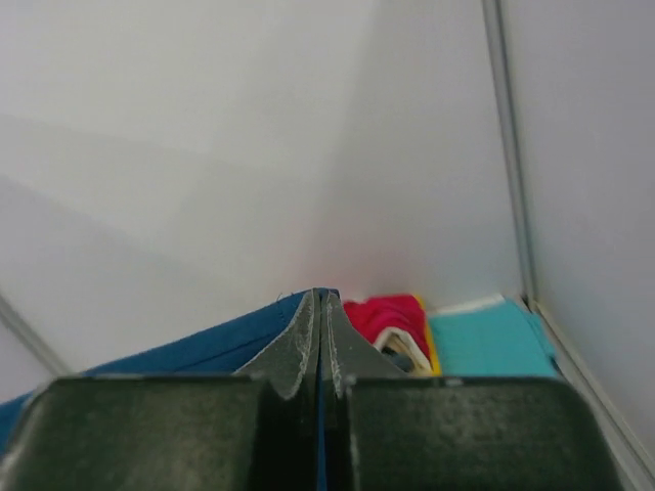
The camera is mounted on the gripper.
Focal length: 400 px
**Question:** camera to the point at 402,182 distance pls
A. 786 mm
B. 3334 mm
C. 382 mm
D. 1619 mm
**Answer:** A. 786 mm

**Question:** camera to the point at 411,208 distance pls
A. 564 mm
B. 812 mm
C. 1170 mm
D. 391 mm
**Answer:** B. 812 mm

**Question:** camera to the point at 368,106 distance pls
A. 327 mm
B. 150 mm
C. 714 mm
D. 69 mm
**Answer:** C. 714 mm

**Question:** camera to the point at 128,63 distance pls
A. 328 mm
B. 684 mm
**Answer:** B. 684 mm

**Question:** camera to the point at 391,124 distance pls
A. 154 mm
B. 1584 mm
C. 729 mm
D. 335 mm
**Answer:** C. 729 mm

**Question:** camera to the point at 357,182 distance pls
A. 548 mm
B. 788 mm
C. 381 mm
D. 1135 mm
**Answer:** B. 788 mm

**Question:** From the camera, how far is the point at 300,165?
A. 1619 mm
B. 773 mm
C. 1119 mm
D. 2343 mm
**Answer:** B. 773 mm

